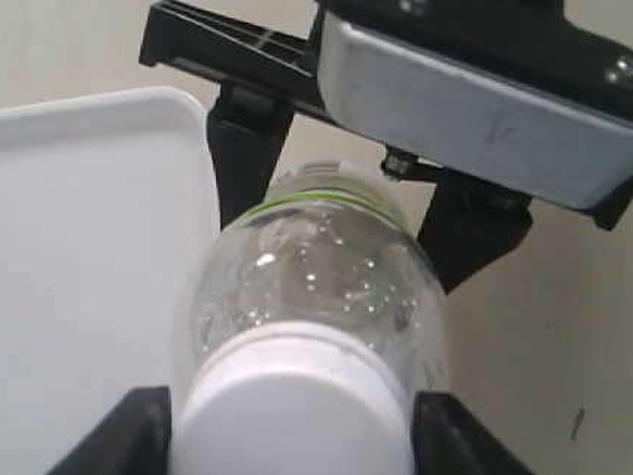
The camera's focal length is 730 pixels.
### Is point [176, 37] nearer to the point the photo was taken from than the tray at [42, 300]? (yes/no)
Yes.

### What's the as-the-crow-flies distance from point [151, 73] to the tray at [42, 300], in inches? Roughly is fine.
Approx. 5 in.

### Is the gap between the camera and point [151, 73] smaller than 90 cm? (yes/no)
Yes.

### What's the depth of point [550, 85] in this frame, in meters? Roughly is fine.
Approx. 0.16 m.

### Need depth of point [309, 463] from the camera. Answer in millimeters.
Approx. 91 mm.

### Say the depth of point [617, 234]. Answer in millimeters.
Approx. 319 mm.

